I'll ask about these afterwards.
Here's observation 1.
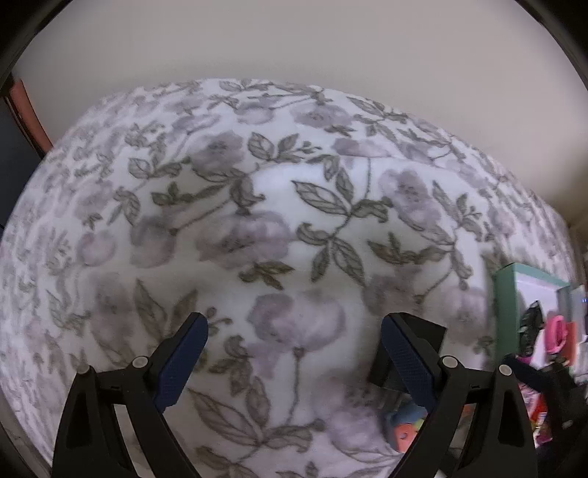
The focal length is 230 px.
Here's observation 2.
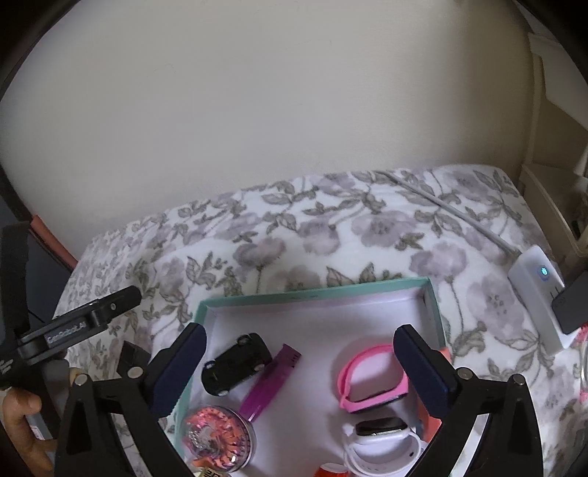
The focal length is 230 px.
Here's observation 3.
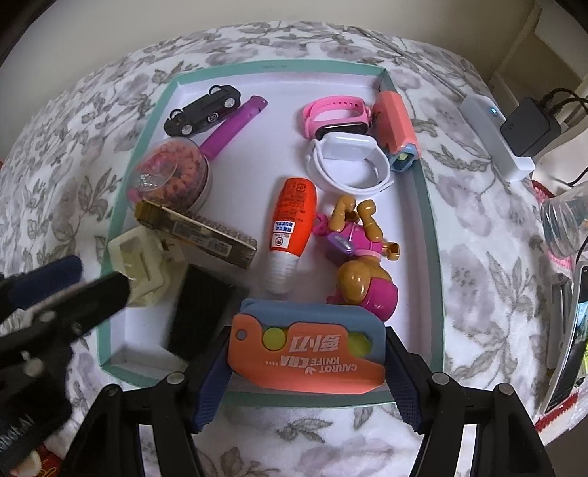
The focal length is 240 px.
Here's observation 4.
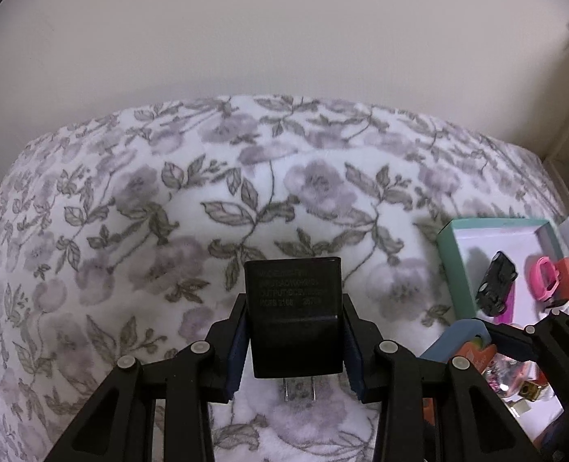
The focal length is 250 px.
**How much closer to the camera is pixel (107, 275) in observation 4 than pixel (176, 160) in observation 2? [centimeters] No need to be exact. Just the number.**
19

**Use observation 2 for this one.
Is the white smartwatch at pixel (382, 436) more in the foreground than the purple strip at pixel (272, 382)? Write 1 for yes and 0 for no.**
1

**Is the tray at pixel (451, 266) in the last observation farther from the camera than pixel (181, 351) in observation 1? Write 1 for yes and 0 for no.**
1

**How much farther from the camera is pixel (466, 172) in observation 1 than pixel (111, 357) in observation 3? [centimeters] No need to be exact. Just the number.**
10

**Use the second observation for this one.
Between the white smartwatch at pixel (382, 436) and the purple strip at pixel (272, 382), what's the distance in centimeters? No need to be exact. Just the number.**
11

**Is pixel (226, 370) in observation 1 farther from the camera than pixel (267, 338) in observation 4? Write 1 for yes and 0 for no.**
1

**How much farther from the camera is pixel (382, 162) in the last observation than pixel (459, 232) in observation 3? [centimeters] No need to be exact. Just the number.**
10

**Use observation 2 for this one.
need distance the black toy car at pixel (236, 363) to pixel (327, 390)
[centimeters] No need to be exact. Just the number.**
8

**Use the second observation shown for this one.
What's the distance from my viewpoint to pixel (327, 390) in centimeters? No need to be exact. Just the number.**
17

